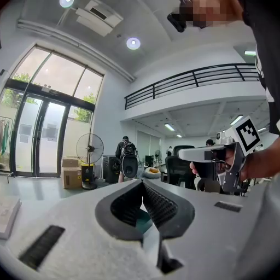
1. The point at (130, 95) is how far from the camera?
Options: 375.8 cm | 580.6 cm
375.8 cm
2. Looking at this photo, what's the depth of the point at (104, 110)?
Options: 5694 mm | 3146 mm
3146 mm
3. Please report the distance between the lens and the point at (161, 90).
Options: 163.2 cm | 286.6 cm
286.6 cm
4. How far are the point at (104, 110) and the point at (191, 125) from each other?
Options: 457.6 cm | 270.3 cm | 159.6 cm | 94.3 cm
457.6 cm
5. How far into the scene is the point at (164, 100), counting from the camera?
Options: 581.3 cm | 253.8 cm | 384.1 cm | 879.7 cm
253.8 cm
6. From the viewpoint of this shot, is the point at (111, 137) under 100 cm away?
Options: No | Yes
No
